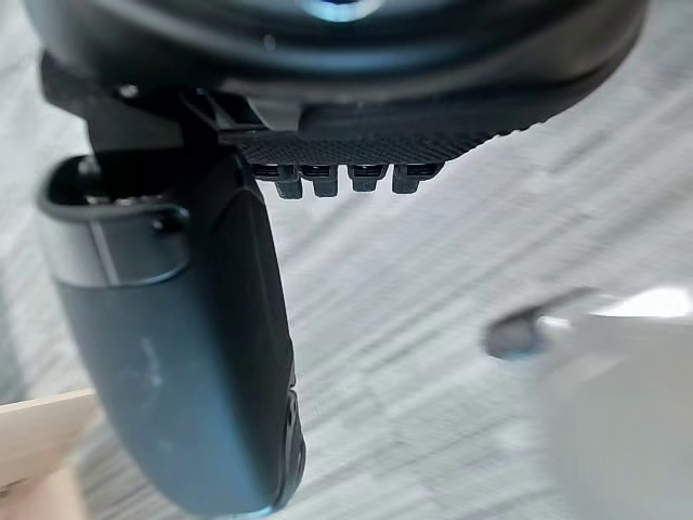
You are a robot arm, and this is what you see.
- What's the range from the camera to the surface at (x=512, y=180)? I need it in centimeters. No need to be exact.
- 55cm
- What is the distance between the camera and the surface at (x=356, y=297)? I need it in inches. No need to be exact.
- 26in
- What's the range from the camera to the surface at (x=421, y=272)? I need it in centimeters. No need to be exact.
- 61cm
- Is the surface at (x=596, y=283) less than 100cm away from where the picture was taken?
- yes
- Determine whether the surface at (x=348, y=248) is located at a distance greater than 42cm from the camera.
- yes
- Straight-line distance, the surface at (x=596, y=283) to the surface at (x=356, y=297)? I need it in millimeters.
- 401mm
